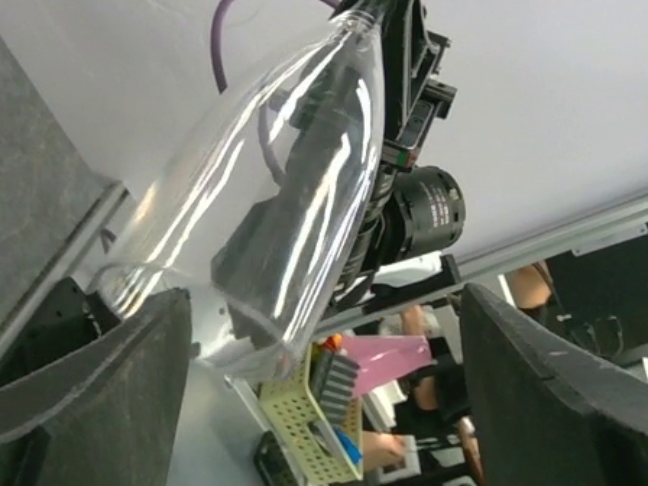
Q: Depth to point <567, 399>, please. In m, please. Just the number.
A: 0.083
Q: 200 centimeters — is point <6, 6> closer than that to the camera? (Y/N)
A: Y
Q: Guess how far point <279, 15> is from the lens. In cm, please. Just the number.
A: 68.5
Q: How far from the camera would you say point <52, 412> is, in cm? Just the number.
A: 7.8
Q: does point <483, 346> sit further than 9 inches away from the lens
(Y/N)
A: N
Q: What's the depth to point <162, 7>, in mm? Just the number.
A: 684
